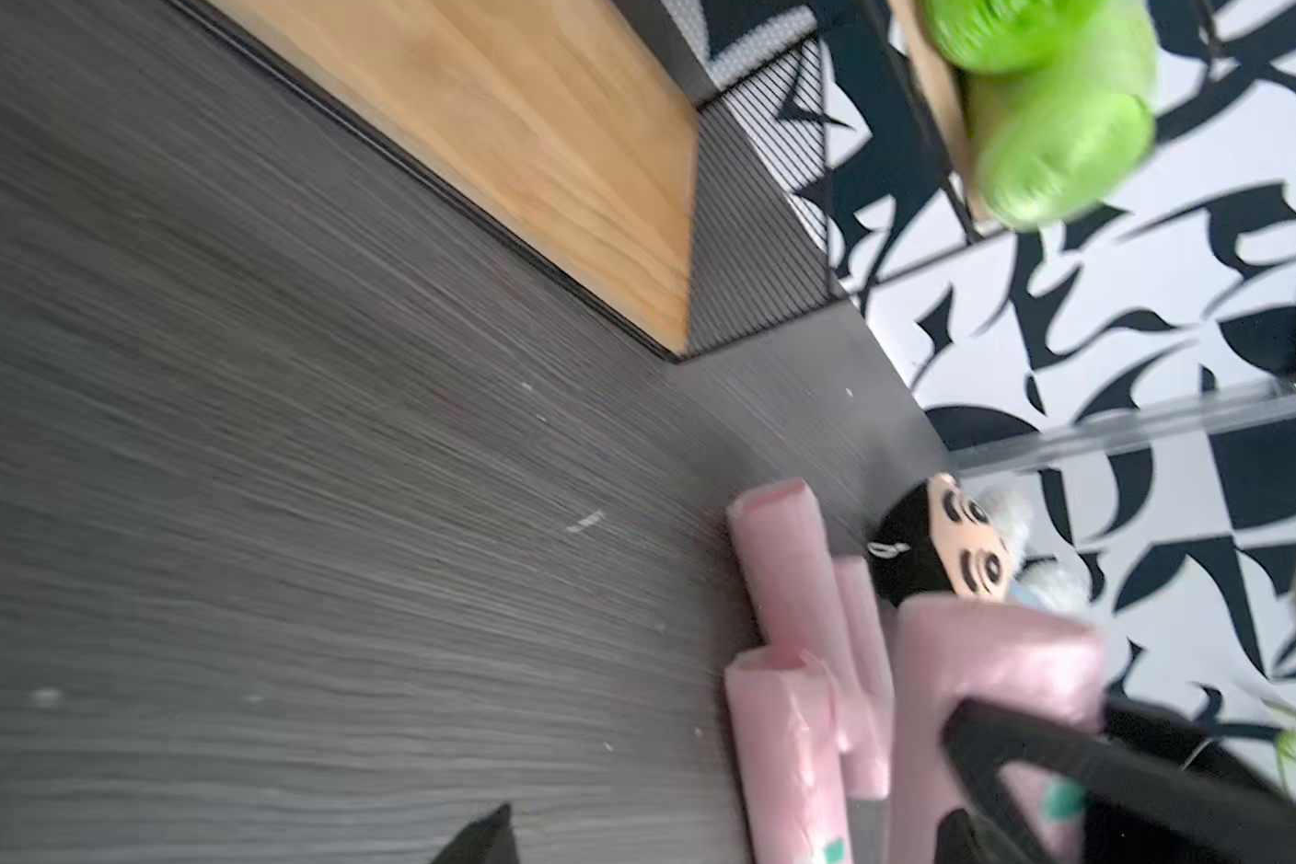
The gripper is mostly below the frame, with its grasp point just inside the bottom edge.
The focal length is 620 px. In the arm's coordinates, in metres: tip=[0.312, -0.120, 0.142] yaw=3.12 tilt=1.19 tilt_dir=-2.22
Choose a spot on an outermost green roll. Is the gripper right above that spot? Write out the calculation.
Outermost green roll: pixel (1063, 120)
Where the gripper would land: (318, 824)
Error right in the picture: about 0.072 m
Error up in the picture: about 0.175 m
Picture right, in the arm's axes = (cos(yaw), sin(yaw)) = (cos(3.12), sin(3.12)) = (-1.000, 0.022)
Picture up, in the arm's axes = (-sin(yaw), cos(yaw)) = (-0.022, -1.000)
Move = error right * picture right + error up * picture up = 0.072 * (-1.000, 0.022) + 0.175 * (-0.022, -1.000) = (-0.076, -0.173) m
New position = tip + move = (0.312, -0.120) + (-0.076, -0.173) = (0.236, -0.293) m
Length of the move = sqrt((-0.076)^2 + (-0.173)^2) = 0.189 m
Lined up (within 0.02 m)? 0.189 >= 0.02, so no
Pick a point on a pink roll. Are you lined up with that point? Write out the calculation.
Pink roll: pixel (775, 683)
Where the gripper would land: (318, 824)
Error right in the picture: about 0.176 m
Error up in the picture: about 0.049 m
Picture right, in the arm's axes = (cos(yaw), sin(yaw)) = (cos(3.12), sin(3.12)) = (-1.000, 0.022)
Picture up, in the arm's axes = (-sin(yaw), cos(yaw)) = (-0.022, -1.000)
Move = error right * picture right + error up * picture up = 0.176 * (-1.000, 0.022) + 0.049 * (-0.022, -1.000) = (-0.177, -0.045) m
New position = tip + move = (0.312, -0.120) + (-0.177, -0.045) = (0.135, -0.165) m
Length of the move = sqrt((-0.177)^2 + (-0.045)^2) = 0.183 m
Lined up (within 0.02 m)? 0.183 >= 0.02, so no
